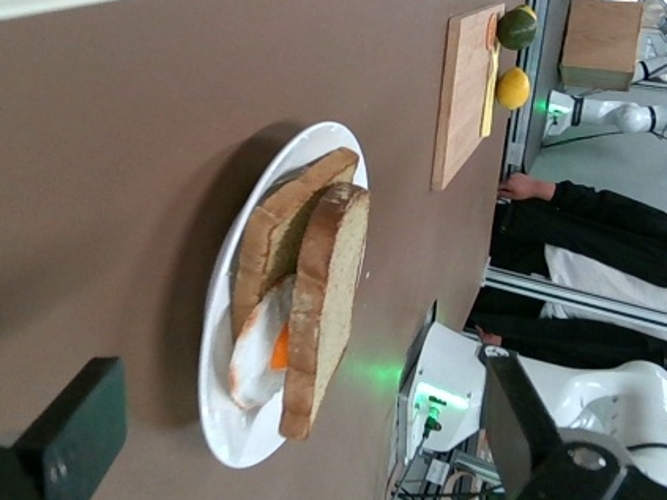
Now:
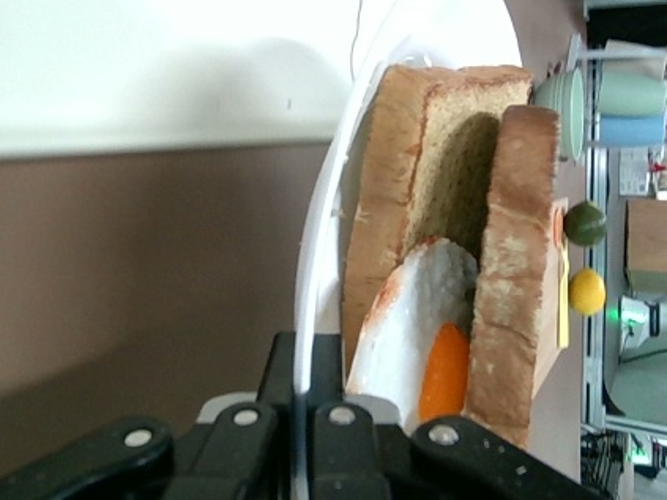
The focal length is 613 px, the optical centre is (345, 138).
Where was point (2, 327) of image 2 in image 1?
[32, 136]
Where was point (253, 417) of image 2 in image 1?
on the gripper
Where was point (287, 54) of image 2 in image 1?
out of view
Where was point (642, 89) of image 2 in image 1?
out of view
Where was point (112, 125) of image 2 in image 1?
out of view
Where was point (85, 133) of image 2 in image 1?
out of view
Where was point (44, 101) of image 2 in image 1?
out of view
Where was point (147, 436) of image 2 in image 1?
on the gripper
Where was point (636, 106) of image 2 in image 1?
out of view
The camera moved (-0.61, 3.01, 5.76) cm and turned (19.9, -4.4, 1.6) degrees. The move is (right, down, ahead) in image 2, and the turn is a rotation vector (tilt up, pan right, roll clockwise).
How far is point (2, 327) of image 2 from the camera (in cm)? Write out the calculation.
In image 1: (32, 136)
Lens distortion: small
Corrected for the turn = (32, 136) rotated by (-19.9, 4.4, -1.6) degrees = (75, 362)
Shift in x = 75 - 2 = 73 px
Pixels from centre = 75 - 345 = -270 px
Depth = (focal length * move right - pixels from centre * move ahead) / shift = (613 * (-0.61) - (-270) * 5.76) / 73 = (-373.93 - (-1555.2)) / 73 = 1181.27 / 73 = 16.2 cm
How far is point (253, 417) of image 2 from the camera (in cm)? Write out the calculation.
In image 1: it moves with the camera, so can't triangulate
Estimated depth ≈ 11.7 cm
